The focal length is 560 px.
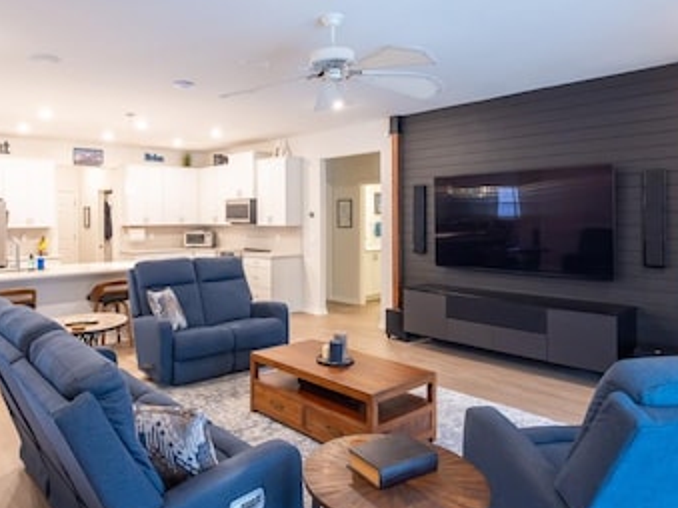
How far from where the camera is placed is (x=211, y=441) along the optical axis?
80.5 inches

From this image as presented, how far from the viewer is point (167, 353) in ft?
14.5

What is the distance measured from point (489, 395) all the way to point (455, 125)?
325 cm

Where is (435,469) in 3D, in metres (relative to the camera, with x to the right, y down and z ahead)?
(0.31, 0.72, 1.89)

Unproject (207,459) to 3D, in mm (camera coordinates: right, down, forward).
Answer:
(-477, 730, 1927)

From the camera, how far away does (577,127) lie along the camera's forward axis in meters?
5.58

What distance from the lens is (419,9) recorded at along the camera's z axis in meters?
3.53

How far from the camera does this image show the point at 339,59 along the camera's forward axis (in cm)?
335

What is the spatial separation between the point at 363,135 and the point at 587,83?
2852mm

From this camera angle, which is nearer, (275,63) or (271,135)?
(275,63)

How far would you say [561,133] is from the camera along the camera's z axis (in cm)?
569

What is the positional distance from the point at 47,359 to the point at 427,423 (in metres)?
2.46

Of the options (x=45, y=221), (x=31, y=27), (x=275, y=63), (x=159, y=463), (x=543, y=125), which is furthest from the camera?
(x=45, y=221)

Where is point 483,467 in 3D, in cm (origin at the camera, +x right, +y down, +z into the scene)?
(57, 87, 232)

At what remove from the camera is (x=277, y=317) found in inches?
206

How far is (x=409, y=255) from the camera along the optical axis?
23.2 ft

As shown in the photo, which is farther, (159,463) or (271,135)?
(271,135)

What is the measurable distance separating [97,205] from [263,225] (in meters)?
2.60

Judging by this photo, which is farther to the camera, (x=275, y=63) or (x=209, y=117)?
(x=209, y=117)

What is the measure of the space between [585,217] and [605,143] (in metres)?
0.69

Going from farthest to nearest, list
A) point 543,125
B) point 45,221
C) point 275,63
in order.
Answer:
point 45,221
point 543,125
point 275,63

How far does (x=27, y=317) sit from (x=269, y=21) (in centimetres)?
240

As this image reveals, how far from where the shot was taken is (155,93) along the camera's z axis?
17.5 feet
